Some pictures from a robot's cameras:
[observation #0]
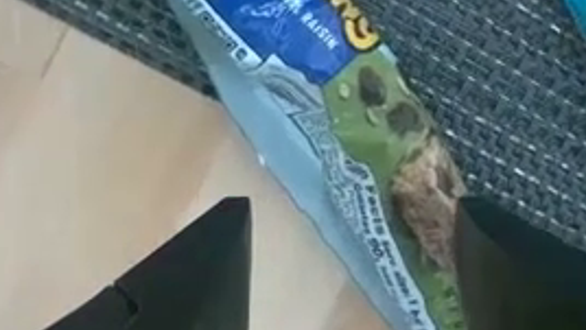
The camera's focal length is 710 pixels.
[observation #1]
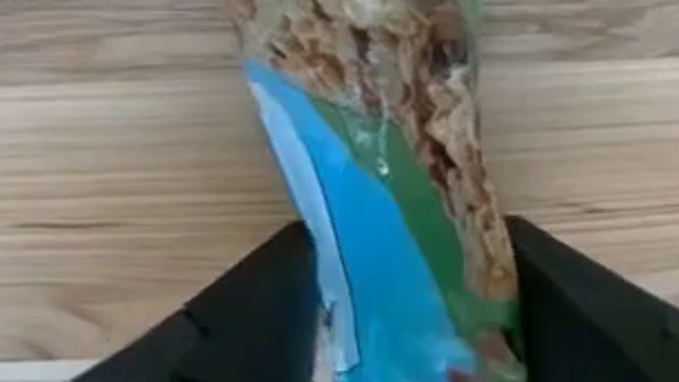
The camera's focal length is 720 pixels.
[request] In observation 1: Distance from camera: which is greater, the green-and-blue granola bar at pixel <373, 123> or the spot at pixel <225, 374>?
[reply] the green-and-blue granola bar at pixel <373, 123>
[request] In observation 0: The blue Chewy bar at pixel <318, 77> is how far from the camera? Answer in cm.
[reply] ~14.2 centimetres
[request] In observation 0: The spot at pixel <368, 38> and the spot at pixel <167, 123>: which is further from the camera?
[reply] the spot at pixel <167, 123>
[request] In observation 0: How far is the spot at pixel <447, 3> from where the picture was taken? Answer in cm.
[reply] ~17.2 centimetres
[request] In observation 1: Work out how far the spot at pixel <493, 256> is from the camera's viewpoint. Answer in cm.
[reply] ~8.9 centimetres
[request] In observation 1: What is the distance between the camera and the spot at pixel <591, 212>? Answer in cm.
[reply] ~11.2 centimetres
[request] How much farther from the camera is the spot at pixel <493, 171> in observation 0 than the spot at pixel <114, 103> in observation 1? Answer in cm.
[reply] 7.6 centimetres
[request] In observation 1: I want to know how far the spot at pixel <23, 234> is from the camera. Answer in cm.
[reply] ~11.3 centimetres
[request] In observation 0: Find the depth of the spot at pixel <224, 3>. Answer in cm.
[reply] ~13.5 centimetres
